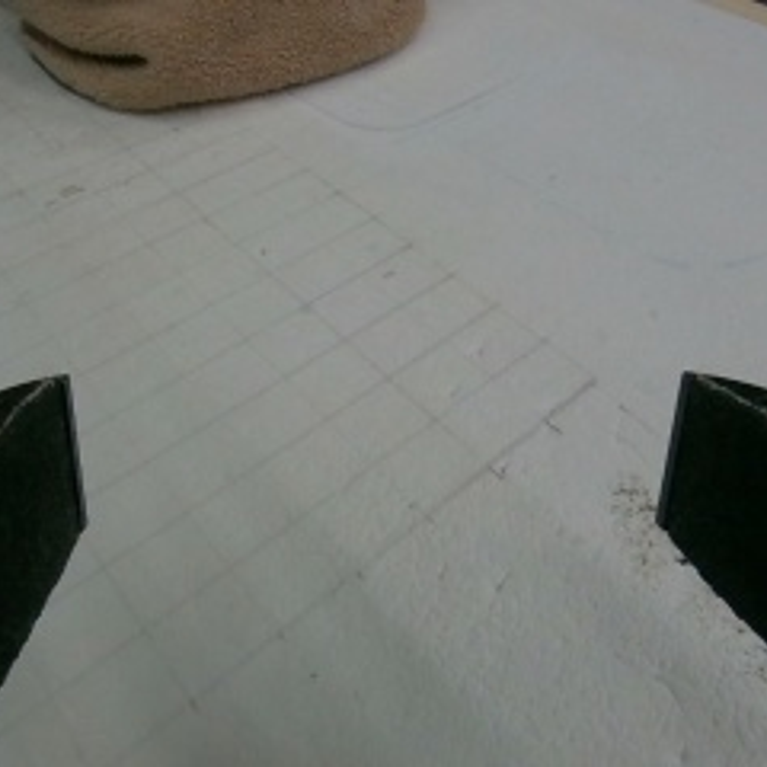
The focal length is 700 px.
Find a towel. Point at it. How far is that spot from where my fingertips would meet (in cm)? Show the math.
Where the fingertips would meet: pixel (351, 423), depth ≈ 11.2 cm
Towel: pixel (228, 39), depth ≈ 29.2 cm
Ahead = object depth - fingertip depth = 29.2 - 11.2 = 18.0 cm
Right of the fingertips ≈ -3.7 cm
Down from the fingertips ≈ -15.1 cm
Straight-line distance = √(ahead² + right² + down²) = √(18.0² + (-3.7)² + (-15.1)²) = 23.8 cm
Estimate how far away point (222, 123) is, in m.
0.294
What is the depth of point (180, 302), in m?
0.225
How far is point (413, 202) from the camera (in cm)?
25.9
